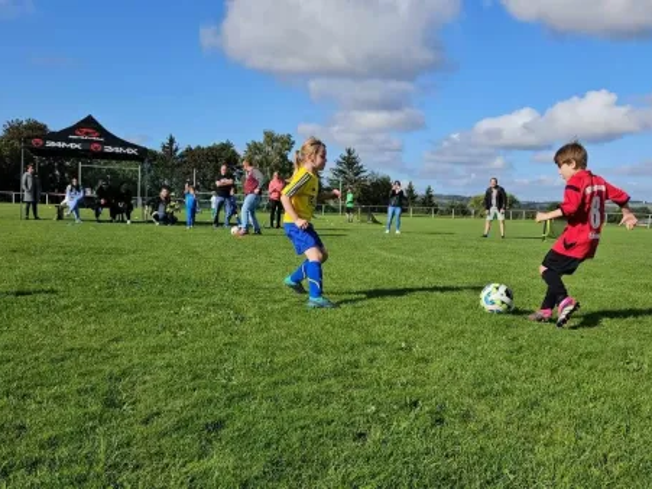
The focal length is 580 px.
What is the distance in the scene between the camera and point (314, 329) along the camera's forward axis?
213 inches

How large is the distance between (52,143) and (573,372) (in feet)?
72.1

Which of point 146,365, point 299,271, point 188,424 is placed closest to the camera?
point 188,424

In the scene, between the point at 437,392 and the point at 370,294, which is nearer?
the point at 437,392

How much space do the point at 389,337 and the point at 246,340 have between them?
4.13ft

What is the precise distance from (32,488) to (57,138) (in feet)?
72.3

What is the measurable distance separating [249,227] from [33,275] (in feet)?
36.3

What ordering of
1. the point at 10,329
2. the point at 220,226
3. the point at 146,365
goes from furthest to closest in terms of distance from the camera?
the point at 220,226, the point at 10,329, the point at 146,365

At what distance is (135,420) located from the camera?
328 cm

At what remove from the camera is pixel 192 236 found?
16165 mm

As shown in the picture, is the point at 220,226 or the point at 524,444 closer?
the point at 524,444

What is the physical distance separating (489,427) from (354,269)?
6.59 meters

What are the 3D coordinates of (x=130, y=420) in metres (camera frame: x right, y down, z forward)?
(-1.08, 0.97, 3.27)

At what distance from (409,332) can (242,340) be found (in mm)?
1554

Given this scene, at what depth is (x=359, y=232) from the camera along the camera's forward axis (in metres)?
21.9

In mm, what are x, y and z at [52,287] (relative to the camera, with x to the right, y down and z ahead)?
(-3341, 522, 7258)

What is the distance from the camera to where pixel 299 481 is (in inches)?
105

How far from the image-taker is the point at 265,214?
41244 mm

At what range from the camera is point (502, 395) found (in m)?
3.77

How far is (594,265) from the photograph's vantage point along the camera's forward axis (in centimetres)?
1183

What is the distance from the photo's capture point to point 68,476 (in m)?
2.66

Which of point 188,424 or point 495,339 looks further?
point 495,339

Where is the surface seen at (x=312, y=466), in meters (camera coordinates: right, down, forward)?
(-0.06, 1.07, 2.80)
